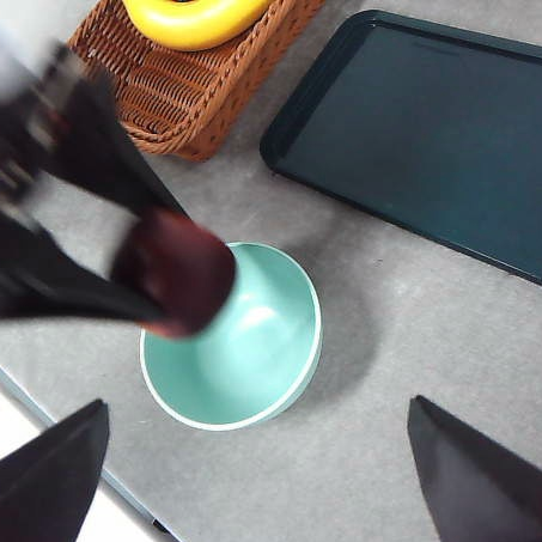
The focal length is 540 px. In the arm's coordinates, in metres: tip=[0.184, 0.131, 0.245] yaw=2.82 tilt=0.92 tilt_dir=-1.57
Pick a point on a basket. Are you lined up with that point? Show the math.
Basket: pixel (188, 84)
Going straight down, the gripper lands at: (408, 511)
Error right in the image ~ -0.150 m
Error up in the image ~ 0.367 m
Image right, in the arm's axes = (cos(yaw), sin(yaw)) = (cos(2.82), sin(2.82)) = (-0.949, 0.316)
Image up, in the arm's axes = (-sin(yaw), cos(yaw)) = (-0.316, -0.949)
Move = error right * image right + error up * image up = -0.150 * (-0.949, 0.316) + 0.367 * (-0.316, -0.949) = (0.026, -0.396) m
New position = tip + move = (0.184, 0.131) + (0.026, -0.396) = (0.210, -0.265) m
Length of the move = sqrt(0.026**2 + (-0.396)**2) = 0.397 m
Lined up (within 0.02 m)? 0.397 >= 0.02, so no
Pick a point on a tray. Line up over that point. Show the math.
Tray: pixel (454, 136)
Going straight down, the gripper lands at: (408, 511)
Error right in the image ~ 0.063 m
Error up in the image ~ 0.243 m
Image right, in the arm's axes = (cos(yaw), sin(yaw)) = (cos(2.82), sin(2.82)) = (-0.949, 0.316)
Image up, in the arm's axes = (-sin(yaw), cos(yaw)) = (-0.316, -0.949)
Move = error right * image right + error up * image up = 0.063 * (-0.949, 0.316) + 0.243 * (-0.316, -0.949) = (-0.137, -0.211) m
New position = tip + move = (0.184, 0.131) + (-0.137, -0.211) = (0.047, -0.080) m
Length of the move = sqrt((-0.137)**2 + (-0.211)**2) = 0.252 m
Lined up before the move (within 0.02 m)? 0.252 >= 0.02, so no
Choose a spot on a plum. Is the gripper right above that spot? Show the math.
Plum: pixel (178, 273)
Going straight down, the gripper lands at: (408, 511)
Error right in the image ~ -0.066 m
Error up in the image ~ 0.084 m
Image right, in the arm's axes = (cos(yaw), sin(yaw)) = (cos(2.82), sin(2.82)) = (-0.949, 0.316)
Image up, in the arm's axes = (-sin(yaw), cos(yaw)) = (-0.316, -0.949)
Move = error right * image right + error up * image up = -0.066 * (-0.949, 0.316) + 0.084 * (-0.316, -0.949) = (0.036, -0.101) m
New position = tip + move = (0.184, 0.131) + (0.036, -0.101) = (0.220, 0.030) m
Length of the move = sqrt(0.036**2 + (-0.101)**2) = 0.107 m
Lined up (within 0.02 m)? 0.107 >= 0.02, so no
